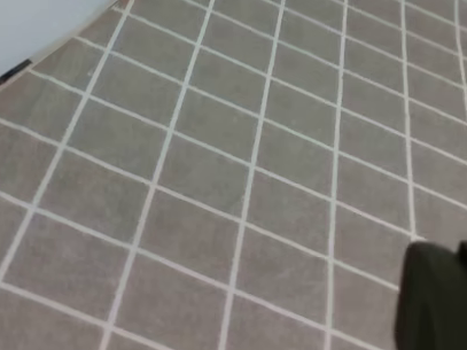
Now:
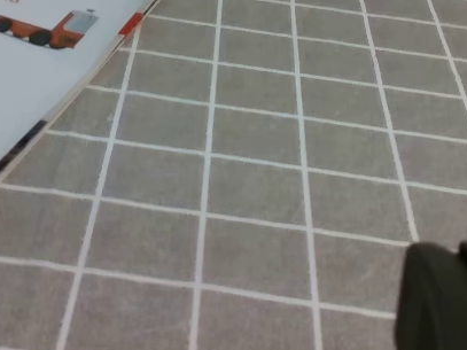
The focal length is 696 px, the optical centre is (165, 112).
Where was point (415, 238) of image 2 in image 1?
[332, 252]
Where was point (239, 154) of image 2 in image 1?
[198, 138]
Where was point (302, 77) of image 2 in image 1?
[272, 80]
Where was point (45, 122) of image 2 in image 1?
[30, 61]
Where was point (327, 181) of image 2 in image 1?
[269, 183]
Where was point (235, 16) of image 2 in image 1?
[227, 5]
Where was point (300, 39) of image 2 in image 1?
[279, 43]
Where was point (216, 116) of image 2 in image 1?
[186, 97]
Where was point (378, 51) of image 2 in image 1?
[345, 73]
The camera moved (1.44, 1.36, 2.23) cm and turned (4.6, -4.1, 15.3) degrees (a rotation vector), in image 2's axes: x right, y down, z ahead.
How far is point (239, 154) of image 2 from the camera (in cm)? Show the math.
In image 1: (198, 138)
Lens distortion: small
Corrected for the turn = (198, 138) rotated by (-4.6, 4.1, -15.3) degrees = (261, 177)
Shift in y = 177 − 154 = 23 px
Pixels from centre = 177 − 112 = 65 px
Depth = (focal length × move down − pixels from centre × move ahead) ÷ shift = (696 × 1.36 − 65 × 2.23) ÷ 23 = (946.56 − 144.95) ÷ 23 = 801.61 ÷ 23 = 34.9 cm
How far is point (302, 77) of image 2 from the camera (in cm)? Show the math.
In image 1: (272, 80)
Lens distortion: small
Corrected for the turn = (272, 80) rotated by (-4.6, 4.1, -15.3) degrees = (318, 101)
Shift in y = 101 − 77 = 24 px
Pixels from centre = 101 − 112 = -11 px
Depth = (focal length × move down − pixels from centre × move ahead) ÷ shift = (696 × 1.36 − (-11) × 2.23) ÷ 24 = (946.56 − (-24.53)) ÷ 24 = 971.09 ÷ 24 = 40.5 cm
